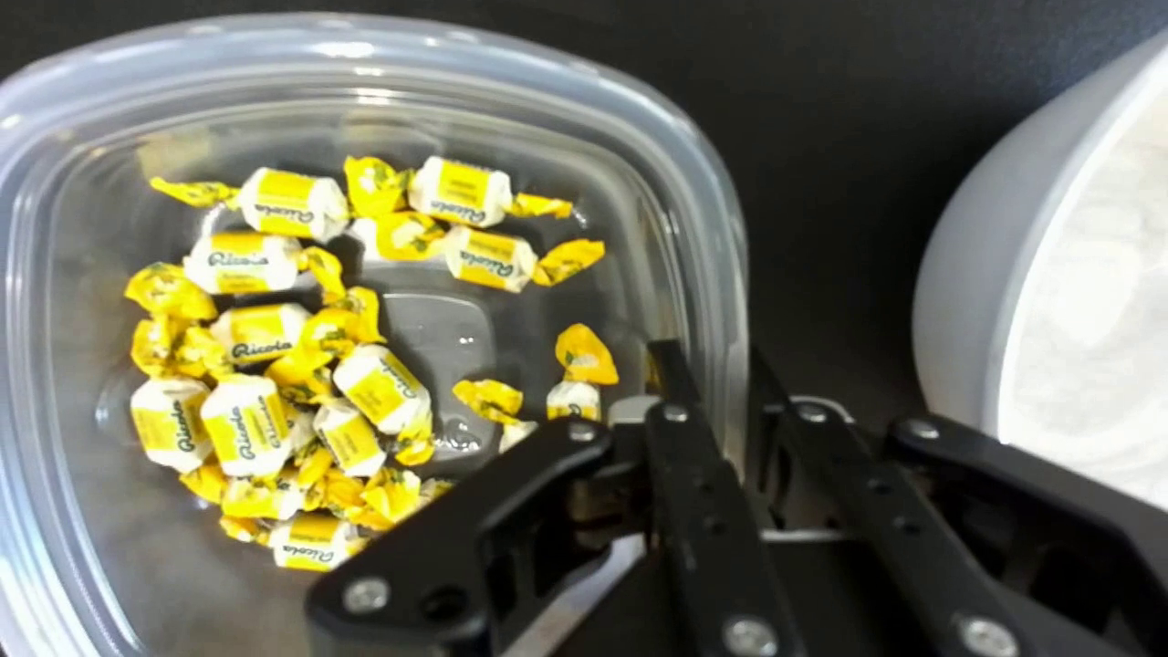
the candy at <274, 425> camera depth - 17.7 cm
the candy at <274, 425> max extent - 2.8 cm
